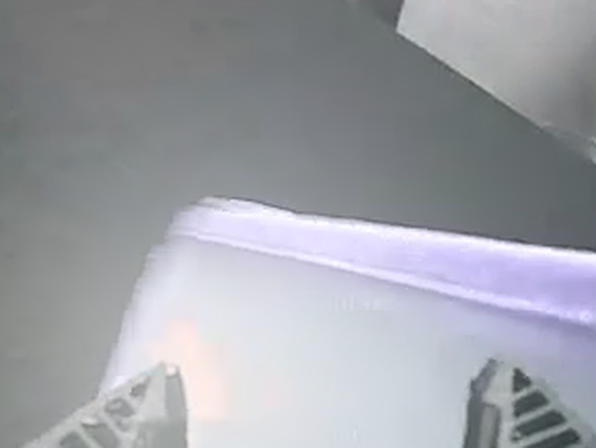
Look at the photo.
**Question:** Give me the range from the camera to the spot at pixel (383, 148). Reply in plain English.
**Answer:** About 46.2 centimetres from the camera.

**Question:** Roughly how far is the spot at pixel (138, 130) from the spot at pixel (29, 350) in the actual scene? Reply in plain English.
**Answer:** It's about 13.5 centimetres.

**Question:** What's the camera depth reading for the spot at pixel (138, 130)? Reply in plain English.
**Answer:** Estimated at 43.2 centimetres.

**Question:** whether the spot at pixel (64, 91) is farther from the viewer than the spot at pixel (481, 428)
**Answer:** yes

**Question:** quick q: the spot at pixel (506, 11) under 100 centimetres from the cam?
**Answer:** yes

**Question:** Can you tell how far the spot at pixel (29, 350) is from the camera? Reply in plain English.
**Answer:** It's about 33.5 centimetres away.

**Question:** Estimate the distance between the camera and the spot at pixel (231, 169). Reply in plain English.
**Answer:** Depth: 42.7 centimetres.

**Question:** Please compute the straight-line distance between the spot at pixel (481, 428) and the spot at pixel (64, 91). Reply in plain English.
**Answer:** Best guess: 35.6 centimetres.

